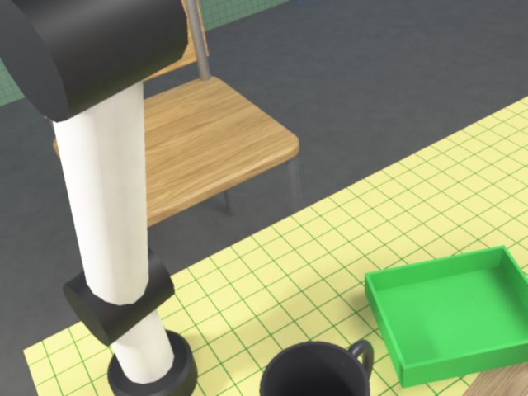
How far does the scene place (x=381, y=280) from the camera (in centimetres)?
59.0

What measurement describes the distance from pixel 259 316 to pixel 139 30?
0.40m

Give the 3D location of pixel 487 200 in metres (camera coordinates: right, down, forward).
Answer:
(0.262, 0.003, 0.687)

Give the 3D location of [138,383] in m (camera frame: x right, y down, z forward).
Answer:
(-0.110, 0.161, 0.511)

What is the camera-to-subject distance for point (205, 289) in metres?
0.63

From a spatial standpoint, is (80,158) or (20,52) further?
(80,158)

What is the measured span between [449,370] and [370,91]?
1.83m

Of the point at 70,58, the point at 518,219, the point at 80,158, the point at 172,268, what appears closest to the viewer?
the point at 70,58

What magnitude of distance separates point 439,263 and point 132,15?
1.441 feet

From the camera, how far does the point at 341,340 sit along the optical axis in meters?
0.56

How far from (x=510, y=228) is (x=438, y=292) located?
0.13 m

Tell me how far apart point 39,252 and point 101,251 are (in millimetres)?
1495

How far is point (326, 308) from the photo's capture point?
594 mm

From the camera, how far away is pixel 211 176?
3.838 ft

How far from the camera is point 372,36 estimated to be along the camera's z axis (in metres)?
2.59

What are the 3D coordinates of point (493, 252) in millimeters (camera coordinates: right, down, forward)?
(232, 55, 591)

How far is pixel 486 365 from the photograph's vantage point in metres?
0.51

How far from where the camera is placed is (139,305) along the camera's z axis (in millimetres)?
447

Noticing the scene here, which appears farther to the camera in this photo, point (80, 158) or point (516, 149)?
point (516, 149)

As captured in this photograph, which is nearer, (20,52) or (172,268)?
(20,52)

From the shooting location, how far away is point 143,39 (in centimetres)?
24.7

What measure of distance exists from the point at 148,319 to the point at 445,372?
25.9 centimetres

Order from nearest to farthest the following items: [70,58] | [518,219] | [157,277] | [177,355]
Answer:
[70,58] < [157,277] < [177,355] < [518,219]
